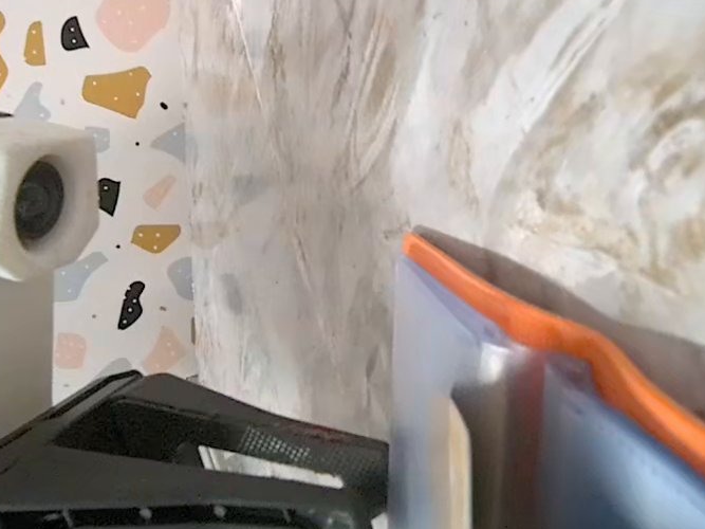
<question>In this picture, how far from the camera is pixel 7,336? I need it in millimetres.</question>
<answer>That's 197 mm.</answer>
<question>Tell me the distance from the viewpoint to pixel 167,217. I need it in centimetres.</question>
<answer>The depth is 69.0 cm.</answer>
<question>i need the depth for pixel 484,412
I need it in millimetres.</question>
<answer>It's roughly 120 mm from the lens.</answer>
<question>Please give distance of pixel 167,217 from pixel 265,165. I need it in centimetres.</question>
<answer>Around 38.9 cm.</answer>
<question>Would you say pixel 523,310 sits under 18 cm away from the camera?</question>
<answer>yes</answer>
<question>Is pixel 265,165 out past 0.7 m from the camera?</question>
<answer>no</answer>
